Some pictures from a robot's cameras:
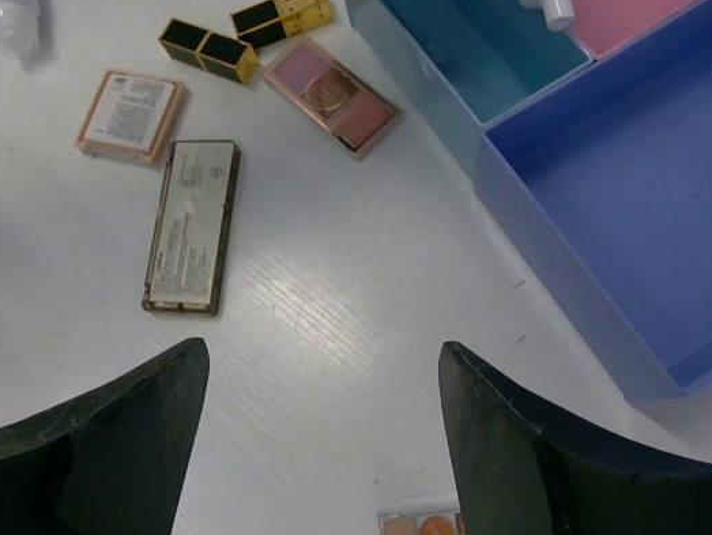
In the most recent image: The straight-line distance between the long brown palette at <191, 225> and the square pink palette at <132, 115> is 0.11 meters.
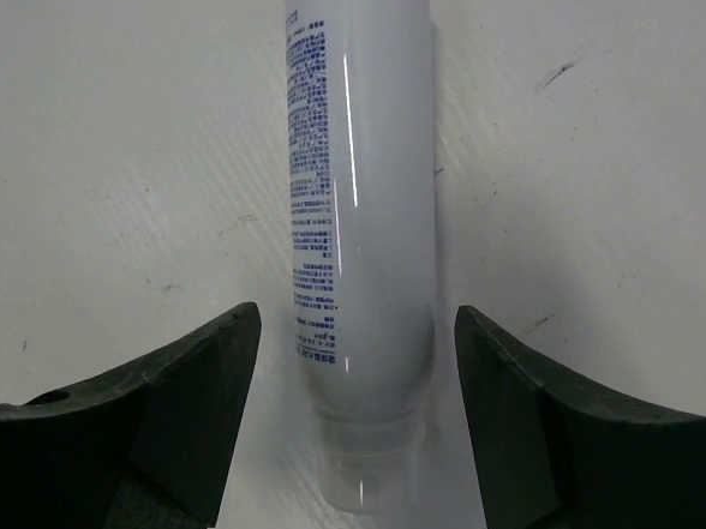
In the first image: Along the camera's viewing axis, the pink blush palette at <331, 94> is 0.39 meters out.
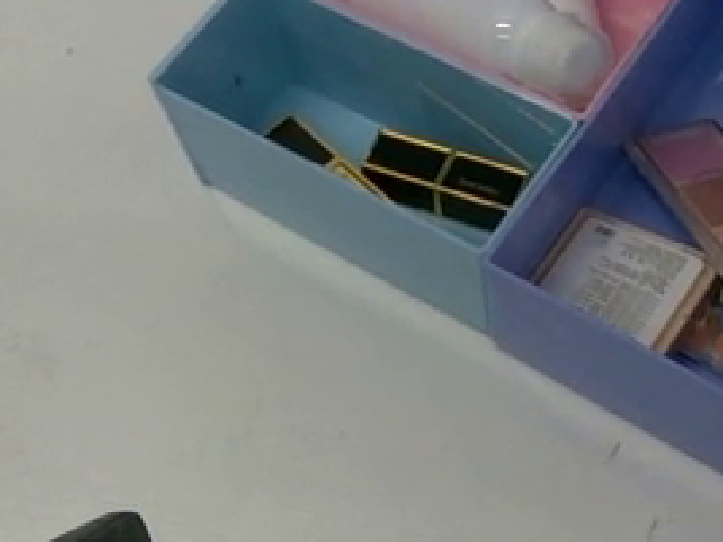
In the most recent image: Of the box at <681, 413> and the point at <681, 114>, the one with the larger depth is the point at <681, 114>.
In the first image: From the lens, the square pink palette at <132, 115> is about 0.41 meters away.
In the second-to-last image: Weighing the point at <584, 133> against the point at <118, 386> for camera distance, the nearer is the point at <118, 386>.
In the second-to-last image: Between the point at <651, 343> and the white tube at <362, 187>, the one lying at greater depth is the point at <651, 343>.
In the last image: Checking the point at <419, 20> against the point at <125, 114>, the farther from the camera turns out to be the point at <125, 114>.
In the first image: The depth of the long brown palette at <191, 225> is 0.37 meters.
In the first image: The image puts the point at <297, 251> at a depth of 0.37 meters.
